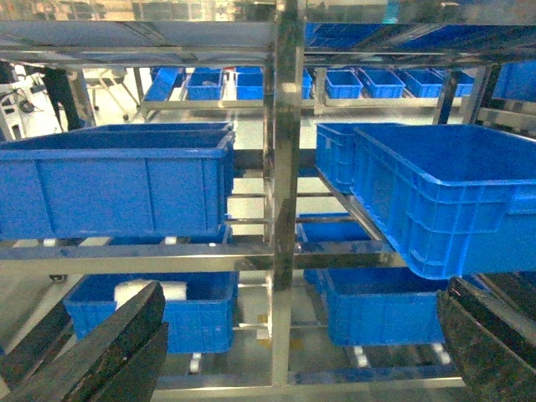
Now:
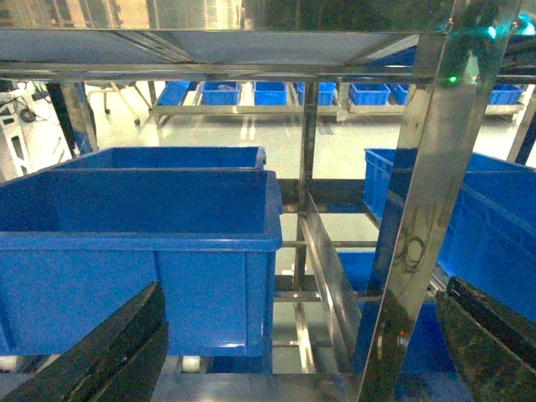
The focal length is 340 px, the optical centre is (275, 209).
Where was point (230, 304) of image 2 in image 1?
[194, 195]
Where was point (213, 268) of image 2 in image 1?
[181, 169]
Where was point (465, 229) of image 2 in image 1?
[363, 160]
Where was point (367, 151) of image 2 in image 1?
[318, 125]
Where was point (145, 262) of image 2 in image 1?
[137, 167]
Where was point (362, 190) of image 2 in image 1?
[314, 157]
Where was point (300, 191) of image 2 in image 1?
[264, 159]
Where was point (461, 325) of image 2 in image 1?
on the gripper
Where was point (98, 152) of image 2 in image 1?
[97, 126]
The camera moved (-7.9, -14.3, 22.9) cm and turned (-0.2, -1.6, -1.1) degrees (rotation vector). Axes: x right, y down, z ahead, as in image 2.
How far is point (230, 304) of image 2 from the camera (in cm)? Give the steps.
Same point in image 1: (194, 195)
Lens distortion: small
Without the rotation = (194, 195) rotated by (0.2, 1.6, 1.1) degrees = (204, 192)
Parallax in y = 192 - 304 = -112 px
Pixels from centre = 192 - 209 = -17 px
Depth = (focal length * move down - pixels from centre * move ahead) / parallax = (340 * (-14.3) - (-17) * 22.9) / (-112) = (-4862 - (-389.3)) / (-112) = -4472.7 / (-112) = 39.9 cm
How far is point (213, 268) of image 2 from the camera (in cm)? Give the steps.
Same point in image 1: (181, 169)
Lens distortion: small
Without the rotation = (181, 169) rotated by (0.2, 1.6, 1.1) degrees = (192, 166)
Parallax in y = 166 - 268 = -102 px
Pixels from centre = 166 - 209 = -43 px
Depth = (focal length * move down - pixels from centre * move ahead) / parallax = (340 * (-14.3) - (-43) * 22.9) / (-102) = (-4862 - (-984.7)) / (-102) = -3877.3 / (-102) = 38.0 cm
